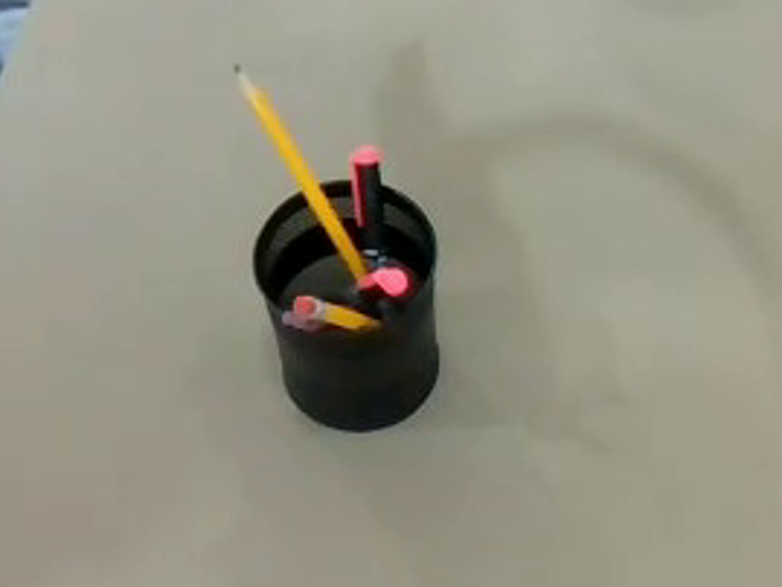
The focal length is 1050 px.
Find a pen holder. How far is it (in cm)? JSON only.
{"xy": [367, 379], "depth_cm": 49.1}
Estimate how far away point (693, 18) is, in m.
0.65
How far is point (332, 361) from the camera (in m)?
0.48
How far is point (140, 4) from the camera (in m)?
0.70
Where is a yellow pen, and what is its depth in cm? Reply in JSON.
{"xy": [277, 135], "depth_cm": 45.4}
